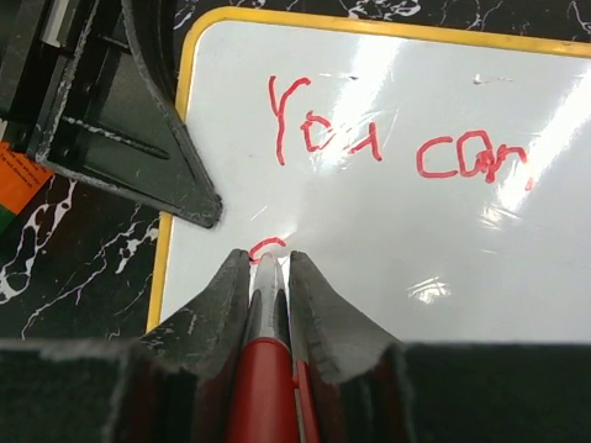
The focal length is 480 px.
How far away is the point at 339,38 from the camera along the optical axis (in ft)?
0.660

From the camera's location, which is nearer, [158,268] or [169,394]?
[169,394]

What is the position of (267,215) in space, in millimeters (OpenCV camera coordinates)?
(-13, -3, 214)

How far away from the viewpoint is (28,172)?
0.335m

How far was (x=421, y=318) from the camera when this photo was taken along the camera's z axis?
0.206 meters

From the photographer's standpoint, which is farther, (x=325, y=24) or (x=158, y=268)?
(x=158, y=268)

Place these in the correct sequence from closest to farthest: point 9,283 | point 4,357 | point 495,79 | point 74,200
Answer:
1. point 4,357
2. point 495,79
3. point 9,283
4. point 74,200

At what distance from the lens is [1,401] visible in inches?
1.24

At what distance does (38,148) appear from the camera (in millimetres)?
202

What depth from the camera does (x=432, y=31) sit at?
196 millimetres

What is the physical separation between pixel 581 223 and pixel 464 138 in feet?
0.186

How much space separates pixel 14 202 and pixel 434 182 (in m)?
0.291

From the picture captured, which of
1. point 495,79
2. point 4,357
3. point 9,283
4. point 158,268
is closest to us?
point 4,357

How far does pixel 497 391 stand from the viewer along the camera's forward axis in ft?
0.108

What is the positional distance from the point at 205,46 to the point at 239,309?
0.147m

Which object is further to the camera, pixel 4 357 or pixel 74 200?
pixel 74 200

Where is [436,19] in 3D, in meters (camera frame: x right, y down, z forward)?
(0.122, -0.177, 0.418)

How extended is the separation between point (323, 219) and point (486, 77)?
0.287 feet

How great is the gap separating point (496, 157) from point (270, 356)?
5.77 inches

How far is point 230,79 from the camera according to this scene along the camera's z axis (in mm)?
209

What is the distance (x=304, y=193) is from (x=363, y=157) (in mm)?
29

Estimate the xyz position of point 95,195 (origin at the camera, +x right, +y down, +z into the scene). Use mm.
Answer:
(-147, -19, 350)

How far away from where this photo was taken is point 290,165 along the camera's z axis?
0.210 meters
